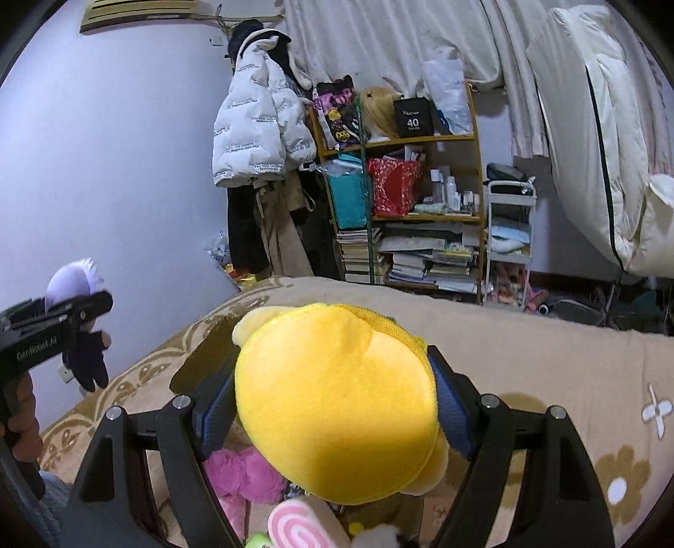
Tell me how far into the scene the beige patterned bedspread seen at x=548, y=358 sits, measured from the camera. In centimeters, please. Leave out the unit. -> 28.3
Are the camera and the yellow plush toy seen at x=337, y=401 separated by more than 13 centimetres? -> no
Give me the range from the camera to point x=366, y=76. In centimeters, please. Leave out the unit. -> 95.0
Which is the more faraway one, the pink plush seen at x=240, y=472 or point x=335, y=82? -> point x=335, y=82
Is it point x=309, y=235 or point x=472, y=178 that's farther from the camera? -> point x=309, y=235
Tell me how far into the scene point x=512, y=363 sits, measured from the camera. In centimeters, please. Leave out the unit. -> 30.3
